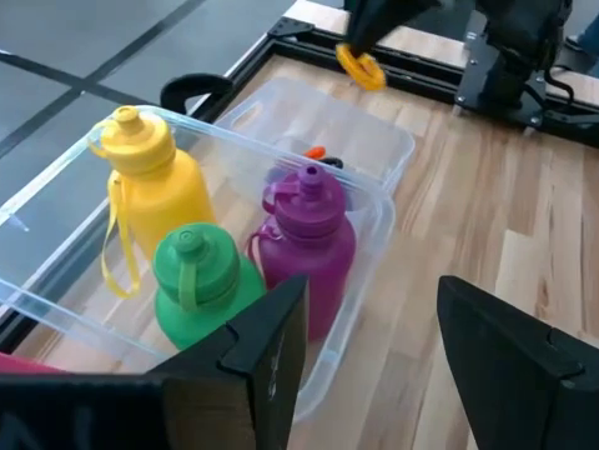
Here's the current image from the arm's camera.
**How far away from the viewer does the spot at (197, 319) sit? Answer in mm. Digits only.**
248

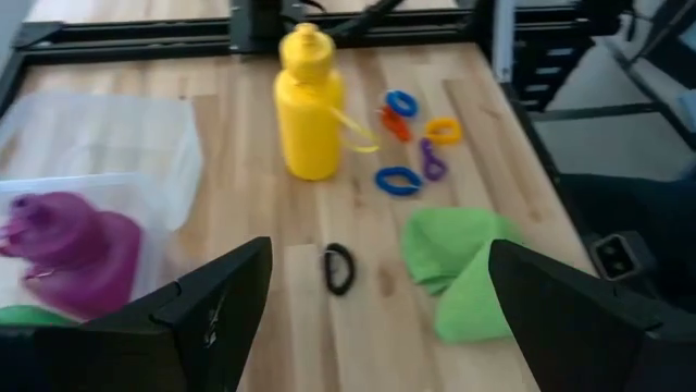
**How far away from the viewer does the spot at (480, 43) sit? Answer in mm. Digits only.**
620

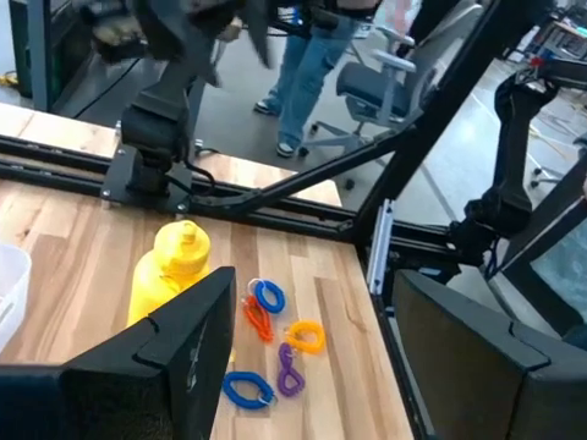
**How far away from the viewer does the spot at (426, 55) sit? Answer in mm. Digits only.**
2101

